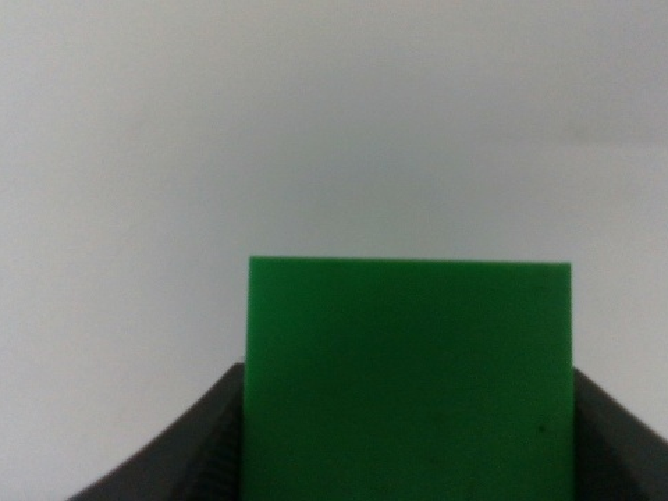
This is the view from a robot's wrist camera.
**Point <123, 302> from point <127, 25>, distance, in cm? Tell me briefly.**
From point <123, 302> to point <127, 25> it is 14 centimeters.

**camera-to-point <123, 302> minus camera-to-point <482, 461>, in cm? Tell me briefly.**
From the viewpoint, point <123, 302> is farther than point <482, 461> by approximately 20 centimeters.

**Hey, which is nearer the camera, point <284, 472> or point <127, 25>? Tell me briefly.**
Of point <284, 472> and point <127, 25>, the shallower in depth is point <284, 472>.

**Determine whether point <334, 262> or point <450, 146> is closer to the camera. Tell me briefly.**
Between point <450, 146> and point <334, 262>, the nearer to the camera turns out to be point <334, 262>.

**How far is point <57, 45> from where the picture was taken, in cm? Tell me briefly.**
In camera coordinates, point <57, 45> has a depth of 34 centimeters.

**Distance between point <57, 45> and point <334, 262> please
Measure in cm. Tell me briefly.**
The actual distance between point <57, 45> and point <334, 262> is close to 29 centimeters.

